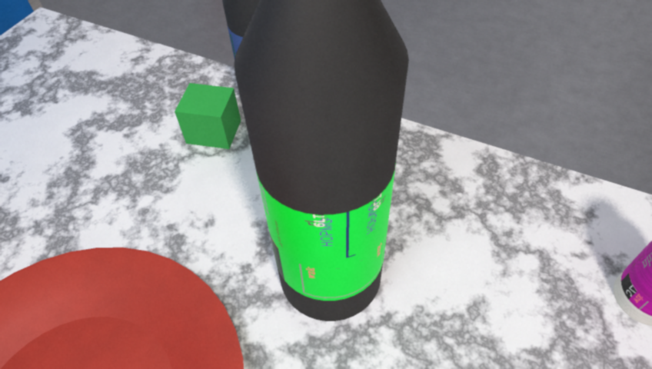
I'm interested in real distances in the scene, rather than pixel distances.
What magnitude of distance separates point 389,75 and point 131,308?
30.5 centimetres

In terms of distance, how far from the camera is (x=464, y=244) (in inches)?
17.82

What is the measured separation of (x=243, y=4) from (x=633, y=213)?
1.321 ft

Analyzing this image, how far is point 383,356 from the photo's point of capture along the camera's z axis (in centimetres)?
39.3

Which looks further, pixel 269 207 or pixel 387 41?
pixel 269 207

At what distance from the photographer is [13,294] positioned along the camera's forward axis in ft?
1.36

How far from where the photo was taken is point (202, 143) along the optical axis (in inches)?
20.90

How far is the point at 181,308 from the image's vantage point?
0.41m

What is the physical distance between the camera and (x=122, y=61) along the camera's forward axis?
0.62 m

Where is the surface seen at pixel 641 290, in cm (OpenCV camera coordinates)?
(24.1, 8.1, 38.4)

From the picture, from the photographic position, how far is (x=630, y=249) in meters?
0.45

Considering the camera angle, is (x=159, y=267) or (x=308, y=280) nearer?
(x=308, y=280)

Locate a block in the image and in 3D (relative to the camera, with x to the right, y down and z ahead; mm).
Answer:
(208, 115), at (-115, -68, 494)

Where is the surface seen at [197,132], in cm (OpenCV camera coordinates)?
(-13.2, -5.3, 51.8)

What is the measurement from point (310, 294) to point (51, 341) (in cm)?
21.5

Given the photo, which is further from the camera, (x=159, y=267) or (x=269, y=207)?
(x=159, y=267)

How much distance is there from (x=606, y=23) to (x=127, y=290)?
233.6cm

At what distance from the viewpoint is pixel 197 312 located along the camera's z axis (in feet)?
1.32
